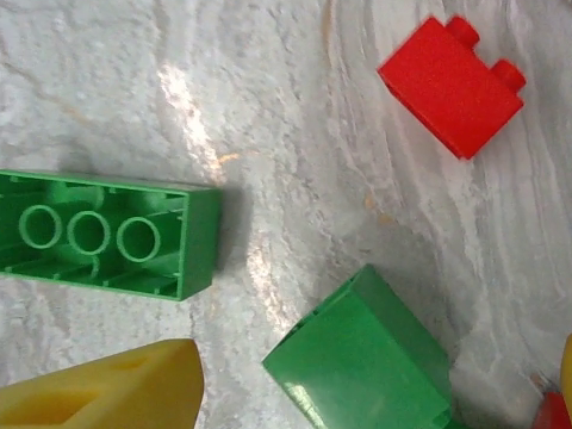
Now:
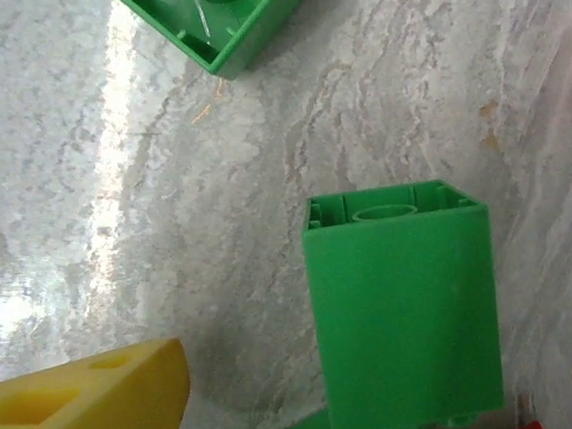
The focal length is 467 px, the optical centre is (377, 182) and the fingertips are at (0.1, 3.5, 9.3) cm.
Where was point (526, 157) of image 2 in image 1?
[413, 213]
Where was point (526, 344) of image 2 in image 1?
[507, 337]
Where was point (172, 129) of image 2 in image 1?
[203, 328]
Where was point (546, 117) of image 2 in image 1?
[408, 179]
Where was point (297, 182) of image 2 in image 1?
[285, 317]
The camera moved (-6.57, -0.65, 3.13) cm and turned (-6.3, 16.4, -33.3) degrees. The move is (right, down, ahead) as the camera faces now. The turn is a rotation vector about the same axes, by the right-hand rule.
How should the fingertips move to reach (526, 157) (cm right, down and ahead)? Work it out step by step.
Same point in image 1: (413, 213)
Lens distortion: small
Without the rotation = (413, 213) rotated by (6.3, -16.4, 33.3) degrees = (277, 141)
Shift in x = 277 - 526 = -249 px
Pixels from centre = 277 - 377 = -100 px
Depth = (focal length · move right - pixels from centre · move ahead) / shift = (467 · (-6.57) - (-100) · 3.13) / (-249) = (-3068.19 - (-313)) / (-249) = -2755.19 / (-249) = 11.1 cm
Right of the camera = (x - centre x) · depth / focal length = (526 - 377) · 11.1 / 467 = 3.5 cm
Down from the camera = (y - centre y) · depth / focal length = (157 - 182) · 11.1 / 467 = -0.6 cm
Offset = (right, down, depth) - fingertips = (3.5, -0.6, 11.1) - (0.1, 3.5, 9.3) = (3.4, -4.1, 1.8) cm
Is that point where the fingertips would close? no
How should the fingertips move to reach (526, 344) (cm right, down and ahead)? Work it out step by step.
Same point in image 1: (507, 337)
Lens distortion: small
Without the rotation = (507, 337) rotated by (6.3, -16.4, 33.3) degrees = (289, 289)
Shift in x = 289 - 526 = -237 px
Pixels from centre = 289 - 377 = -88 px
Depth = (focal length · move right - pixels from centre · move ahead) / shift = (467 · (-6.57) - (-88) · 3.13) / (-237) = (-3068.19 - (-275.44)) / (-237) = -2792.75 / (-237) = 11.8 cm
Right of the camera = (x - centre x) · depth / focal length = (526 - 377) · 11.8 / 467 = 3.8 cm
Down from the camera = (y - centre y) · depth / focal length = (344 - 182) · 11.8 / 467 = 4.1 cm
Offset = (right, down, depth) - fingertips = (3.8, 4.1, 11.8) - (0.1, 3.5, 9.3) = (3.7, 0.6, 2.5) cm
Is that point where the fingertips would close? no
